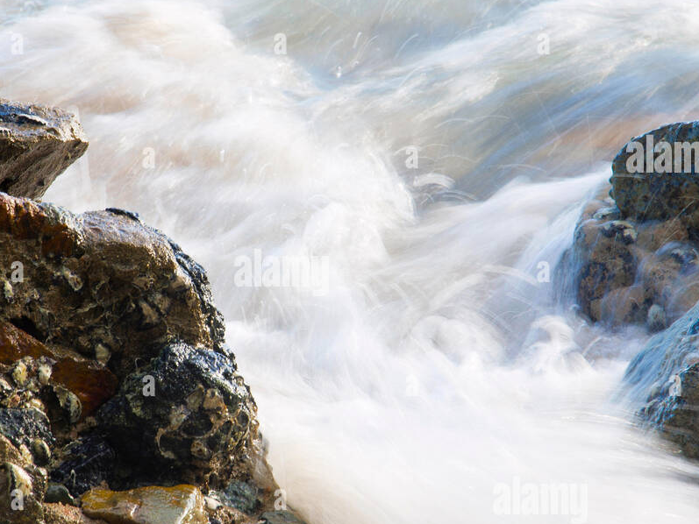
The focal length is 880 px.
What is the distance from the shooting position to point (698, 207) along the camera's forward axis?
18.0 ft

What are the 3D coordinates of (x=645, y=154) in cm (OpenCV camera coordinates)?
(186, -67, 577)

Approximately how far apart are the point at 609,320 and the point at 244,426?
341cm

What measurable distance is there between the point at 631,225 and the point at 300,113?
17.5ft

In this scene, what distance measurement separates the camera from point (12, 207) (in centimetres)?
292

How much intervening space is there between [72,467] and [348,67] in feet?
32.0

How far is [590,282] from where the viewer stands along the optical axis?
610 cm

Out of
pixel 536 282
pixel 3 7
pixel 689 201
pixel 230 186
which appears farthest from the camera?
pixel 3 7

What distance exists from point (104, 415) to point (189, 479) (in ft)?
1.20

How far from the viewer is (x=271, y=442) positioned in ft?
11.7

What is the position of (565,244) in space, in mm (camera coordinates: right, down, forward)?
(1608, -128, 6759)

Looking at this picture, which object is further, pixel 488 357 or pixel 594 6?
pixel 594 6

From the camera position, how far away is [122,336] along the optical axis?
124 inches

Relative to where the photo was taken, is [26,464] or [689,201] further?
[689,201]

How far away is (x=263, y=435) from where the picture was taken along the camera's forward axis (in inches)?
138

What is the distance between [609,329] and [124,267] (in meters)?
3.67

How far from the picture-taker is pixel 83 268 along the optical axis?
3067mm

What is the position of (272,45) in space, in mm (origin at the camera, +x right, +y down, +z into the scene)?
(-1082, -3001, 12341)

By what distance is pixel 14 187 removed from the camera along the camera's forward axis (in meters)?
3.84

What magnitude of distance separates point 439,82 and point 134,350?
8.58 metres

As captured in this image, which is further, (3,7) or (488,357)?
(3,7)

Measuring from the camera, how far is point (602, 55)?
35.8 feet

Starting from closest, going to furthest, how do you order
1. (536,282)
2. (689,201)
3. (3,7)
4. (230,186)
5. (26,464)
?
(26,464) → (689,201) → (536,282) → (230,186) → (3,7)
